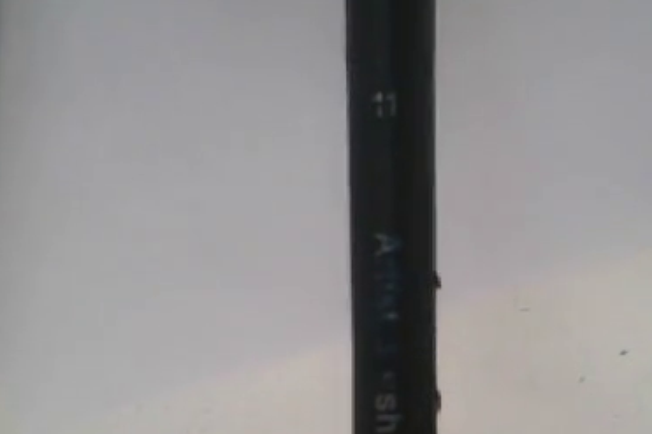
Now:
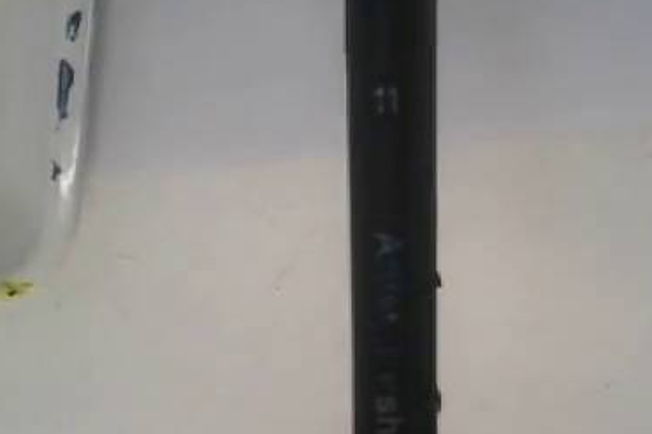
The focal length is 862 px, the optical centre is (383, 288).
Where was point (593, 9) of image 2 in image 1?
[461, 196]
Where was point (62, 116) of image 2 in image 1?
out of view
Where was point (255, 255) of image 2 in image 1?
out of view
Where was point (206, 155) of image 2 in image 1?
[99, 356]
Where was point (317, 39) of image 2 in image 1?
[202, 240]
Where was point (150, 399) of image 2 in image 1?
out of view
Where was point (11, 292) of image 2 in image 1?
out of view
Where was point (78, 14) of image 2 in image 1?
out of view
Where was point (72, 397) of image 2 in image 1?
out of view
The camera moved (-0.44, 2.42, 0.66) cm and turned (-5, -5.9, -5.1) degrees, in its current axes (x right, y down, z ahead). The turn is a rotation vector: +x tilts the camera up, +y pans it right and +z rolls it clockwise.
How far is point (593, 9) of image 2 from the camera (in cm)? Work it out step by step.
In image 1: (461, 196)
Lens distortion: small
Corrected for the turn = (461, 196) rotated by (5, 5.9, 5.1) degrees = (565, 129)
Disparity in y = 129 - 9 = 120 px
Pixels from centre = 129 - 288 = -159 px
Depth = (focal length * move down - pixels from centre * move ahead) / disparity = (862 * 2.42 - (-159) * 0.66) / 120 = (2086.04 - (-104.94)) / 120 = 2190.98 / 120 = 18.3 cm
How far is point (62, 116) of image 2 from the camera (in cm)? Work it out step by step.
In image 1: out of view, so can't triangulate
Estimated depth ~ 19.3 cm
